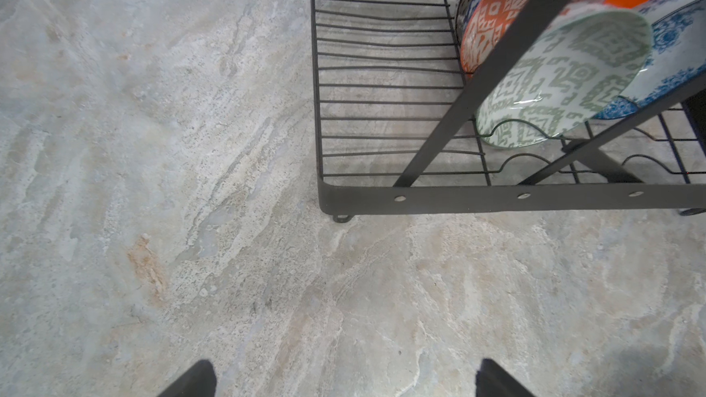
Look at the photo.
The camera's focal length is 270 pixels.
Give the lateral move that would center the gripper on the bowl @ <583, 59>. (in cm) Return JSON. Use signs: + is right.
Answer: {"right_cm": 20.6}
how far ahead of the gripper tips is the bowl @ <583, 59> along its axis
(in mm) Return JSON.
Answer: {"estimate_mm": 203}
